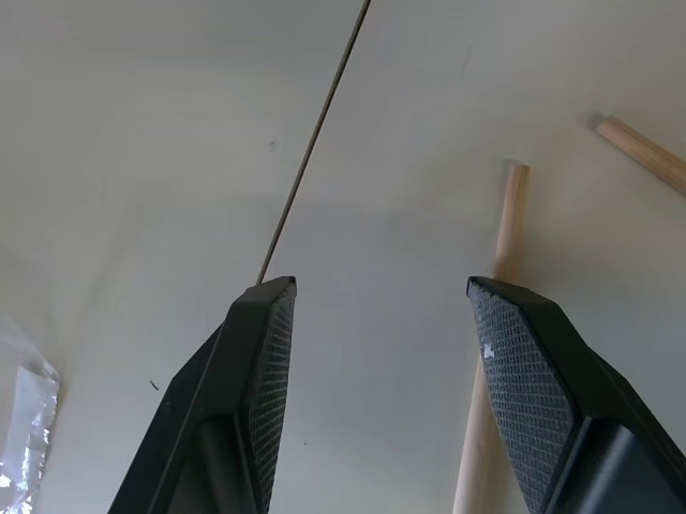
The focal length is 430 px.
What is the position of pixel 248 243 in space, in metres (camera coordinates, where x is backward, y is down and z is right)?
(-0.142, -0.005, -0.032)

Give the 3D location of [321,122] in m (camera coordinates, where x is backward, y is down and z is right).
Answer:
(-0.132, -0.042, -0.007)

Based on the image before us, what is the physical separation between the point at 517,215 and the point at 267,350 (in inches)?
2.89

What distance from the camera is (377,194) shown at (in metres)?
0.125

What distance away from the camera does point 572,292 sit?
10.4 cm

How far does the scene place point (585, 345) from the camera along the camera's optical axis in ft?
0.226

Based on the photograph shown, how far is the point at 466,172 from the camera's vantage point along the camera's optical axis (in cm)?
11.4

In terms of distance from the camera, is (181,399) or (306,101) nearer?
(181,399)

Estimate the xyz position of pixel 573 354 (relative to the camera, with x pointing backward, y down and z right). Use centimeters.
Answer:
(-6.7, 1.5, 3.7)

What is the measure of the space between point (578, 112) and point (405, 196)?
0.048 m

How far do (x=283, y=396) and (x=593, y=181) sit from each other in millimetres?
90

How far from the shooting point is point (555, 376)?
6.4 centimetres

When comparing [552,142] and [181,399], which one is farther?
[552,142]

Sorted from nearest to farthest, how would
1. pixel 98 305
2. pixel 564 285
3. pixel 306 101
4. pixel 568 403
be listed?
1. pixel 568 403
2. pixel 564 285
3. pixel 306 101
4. pixel 98 305

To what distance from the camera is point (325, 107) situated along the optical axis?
132 mm

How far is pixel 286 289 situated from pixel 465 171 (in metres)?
0.057

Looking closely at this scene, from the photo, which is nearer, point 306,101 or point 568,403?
point 568,403

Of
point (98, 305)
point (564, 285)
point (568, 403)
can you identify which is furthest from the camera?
point (98, 305)

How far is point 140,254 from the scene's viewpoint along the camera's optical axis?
0.158 m

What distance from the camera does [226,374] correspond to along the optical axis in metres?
0.065

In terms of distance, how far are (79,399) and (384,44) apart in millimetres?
178

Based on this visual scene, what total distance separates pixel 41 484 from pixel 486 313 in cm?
19.9

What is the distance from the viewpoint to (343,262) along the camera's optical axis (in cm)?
12.9
